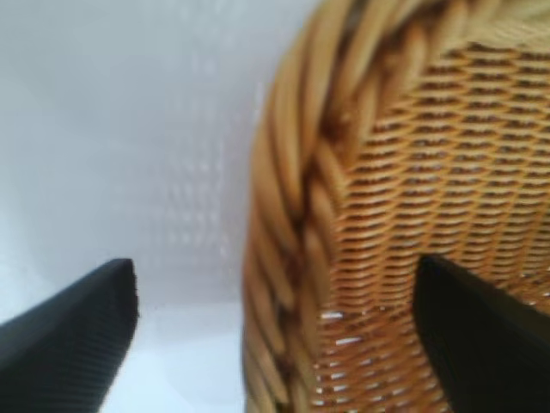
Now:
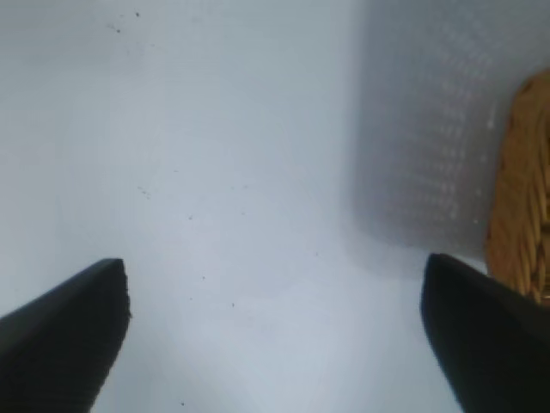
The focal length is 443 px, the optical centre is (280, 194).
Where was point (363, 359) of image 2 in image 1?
out of view
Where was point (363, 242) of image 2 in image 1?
hidden
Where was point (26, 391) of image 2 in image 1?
on the gripper
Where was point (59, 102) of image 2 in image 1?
out of view
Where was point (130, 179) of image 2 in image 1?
out of view
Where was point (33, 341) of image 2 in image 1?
on the gripper
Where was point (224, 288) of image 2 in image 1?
out of view
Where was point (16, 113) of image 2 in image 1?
out of view
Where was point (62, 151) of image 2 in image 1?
out of view
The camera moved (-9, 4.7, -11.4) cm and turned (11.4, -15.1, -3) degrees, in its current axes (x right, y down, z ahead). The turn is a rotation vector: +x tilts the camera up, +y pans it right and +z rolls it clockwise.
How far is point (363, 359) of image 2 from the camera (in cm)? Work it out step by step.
In image 1: out of view, so can't triangulate
Depth by eye ~ 32.2 cm
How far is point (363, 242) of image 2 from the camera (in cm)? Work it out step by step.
In image 1: hidden, so can't triangulate
Depth by eye ~ 29.2 cm
